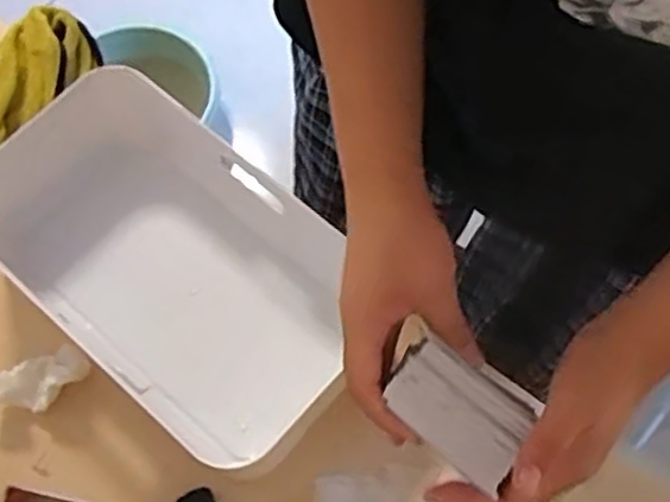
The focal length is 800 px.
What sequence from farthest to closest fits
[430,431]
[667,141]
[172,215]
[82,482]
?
[172,215], [82,482], [667,141], [430,431]

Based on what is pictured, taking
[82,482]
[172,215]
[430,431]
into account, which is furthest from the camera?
[172,215]

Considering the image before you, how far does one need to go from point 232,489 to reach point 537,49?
1.151 ft

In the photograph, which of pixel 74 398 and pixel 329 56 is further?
pixel 74 398

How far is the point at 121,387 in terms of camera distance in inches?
22.98

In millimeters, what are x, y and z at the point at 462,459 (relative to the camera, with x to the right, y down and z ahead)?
(66, 108, 410)

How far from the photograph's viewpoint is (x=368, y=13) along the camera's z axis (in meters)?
0.408

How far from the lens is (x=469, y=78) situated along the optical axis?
50.1 centimetres

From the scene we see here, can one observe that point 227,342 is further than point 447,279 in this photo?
Yes

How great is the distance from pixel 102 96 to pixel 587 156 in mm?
373

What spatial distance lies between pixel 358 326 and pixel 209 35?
129.4 cm

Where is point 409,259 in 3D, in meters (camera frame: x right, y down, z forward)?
(0.039, 0.004, 0.422)

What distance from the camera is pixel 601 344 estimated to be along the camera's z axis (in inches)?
15.99

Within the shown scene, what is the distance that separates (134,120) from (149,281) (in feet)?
0.446

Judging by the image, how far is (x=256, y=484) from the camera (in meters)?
0.548

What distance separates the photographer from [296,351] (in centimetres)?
59.8

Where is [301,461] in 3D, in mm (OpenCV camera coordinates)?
(-24, 148, 557)

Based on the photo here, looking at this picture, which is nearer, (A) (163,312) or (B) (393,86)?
(B) (393,86)

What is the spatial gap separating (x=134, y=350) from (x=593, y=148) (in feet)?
1.164

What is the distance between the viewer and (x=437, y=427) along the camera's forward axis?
41.3cm

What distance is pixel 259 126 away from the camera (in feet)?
5.090

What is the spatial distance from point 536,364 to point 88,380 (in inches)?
15.44

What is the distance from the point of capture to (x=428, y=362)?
0.411 m
